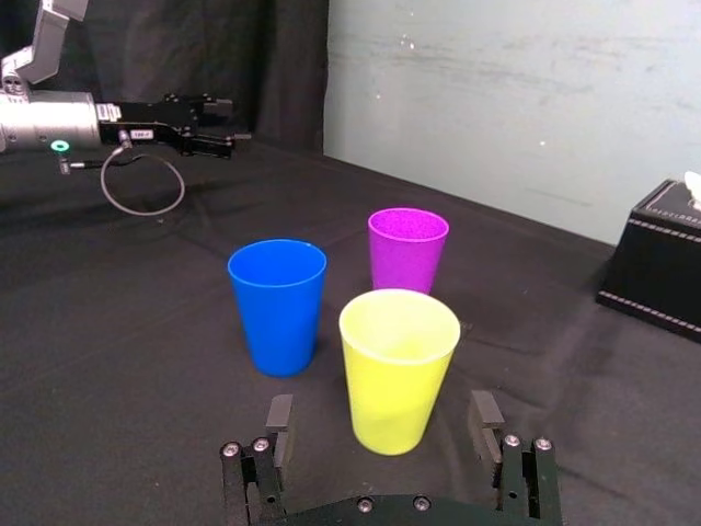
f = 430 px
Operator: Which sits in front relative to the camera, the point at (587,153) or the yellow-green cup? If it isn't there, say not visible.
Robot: The yellow-green cup
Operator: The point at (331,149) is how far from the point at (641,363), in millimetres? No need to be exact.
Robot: ~958 millimetres
